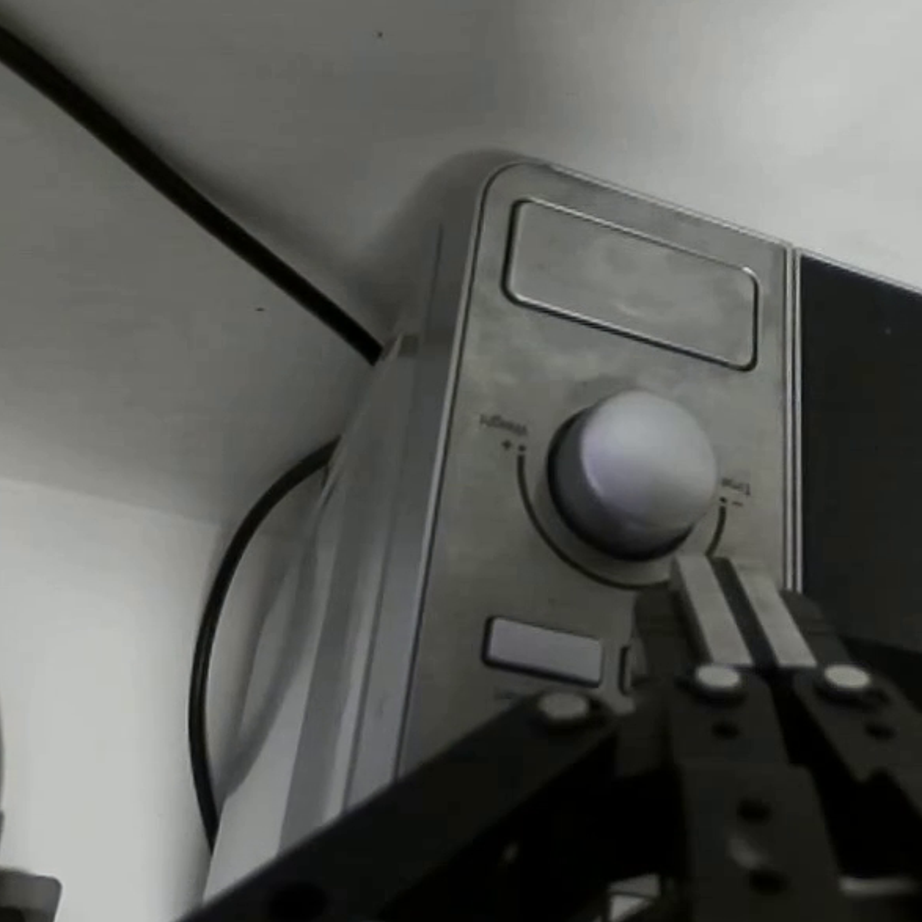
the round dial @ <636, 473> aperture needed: 0.033 m.
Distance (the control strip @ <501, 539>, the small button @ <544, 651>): 0.022 m.
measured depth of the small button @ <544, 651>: 0.194 m.
